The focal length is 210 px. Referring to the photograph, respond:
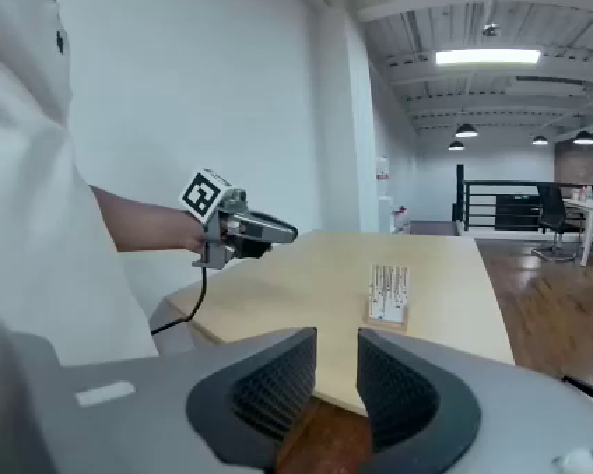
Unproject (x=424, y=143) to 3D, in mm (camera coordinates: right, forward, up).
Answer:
(3040, 4271, 2304)

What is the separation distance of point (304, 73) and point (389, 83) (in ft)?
8.608

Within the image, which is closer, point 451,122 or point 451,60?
point 451,60

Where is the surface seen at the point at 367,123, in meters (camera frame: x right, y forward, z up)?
(0.558, 1.551, 0.943)

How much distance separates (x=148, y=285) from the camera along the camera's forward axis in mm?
642

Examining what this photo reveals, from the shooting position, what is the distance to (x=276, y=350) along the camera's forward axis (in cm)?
8.7

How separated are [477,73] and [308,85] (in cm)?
326.3

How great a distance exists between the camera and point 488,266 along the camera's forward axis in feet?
6.038

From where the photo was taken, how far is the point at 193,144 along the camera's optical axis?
73.9 cm

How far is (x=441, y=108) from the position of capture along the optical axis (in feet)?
11.309

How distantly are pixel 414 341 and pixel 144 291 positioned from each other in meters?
0.785

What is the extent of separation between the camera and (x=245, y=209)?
1.232 ft

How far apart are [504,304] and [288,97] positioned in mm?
2265

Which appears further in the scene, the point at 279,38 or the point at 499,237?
the point at 499,237

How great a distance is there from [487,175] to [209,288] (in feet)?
18.546

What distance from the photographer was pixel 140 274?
62.1 centimetres

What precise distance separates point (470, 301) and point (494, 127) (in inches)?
218.41

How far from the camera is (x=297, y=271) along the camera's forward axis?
79.9 centimetres

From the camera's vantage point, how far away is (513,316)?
104.9cm

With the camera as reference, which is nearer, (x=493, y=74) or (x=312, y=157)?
(x=312, y=157)

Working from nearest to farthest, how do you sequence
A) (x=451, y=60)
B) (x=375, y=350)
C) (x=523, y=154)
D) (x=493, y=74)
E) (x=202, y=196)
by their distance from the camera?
(x=375, y=350)
(x=202, y=196)
(x=451, y=60)
(x=493, y=74)
(x=523, y=154)

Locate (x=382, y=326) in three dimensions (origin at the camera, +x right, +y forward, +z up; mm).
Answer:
(190, 439, -208)

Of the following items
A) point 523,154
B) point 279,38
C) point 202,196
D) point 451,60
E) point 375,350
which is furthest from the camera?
point 523,154
